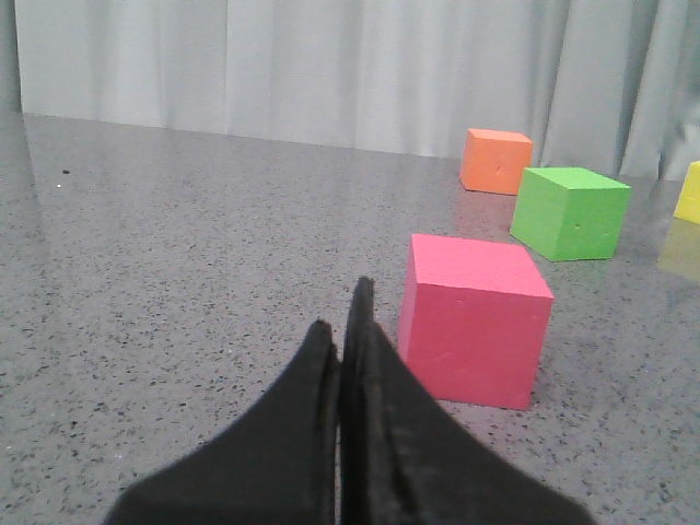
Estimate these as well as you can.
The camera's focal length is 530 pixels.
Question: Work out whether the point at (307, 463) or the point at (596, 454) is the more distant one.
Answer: Farther: the point at (596, 454)

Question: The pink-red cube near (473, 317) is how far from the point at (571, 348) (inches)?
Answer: My estimate is 4.1 inches.

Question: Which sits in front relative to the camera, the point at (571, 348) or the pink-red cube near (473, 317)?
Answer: Going with the pink-red cube near (473, 317).

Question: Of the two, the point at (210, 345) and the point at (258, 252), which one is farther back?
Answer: My answer is the point at (258, 252).

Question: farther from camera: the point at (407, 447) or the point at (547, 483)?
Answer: I'd go with the point at (547, 483).

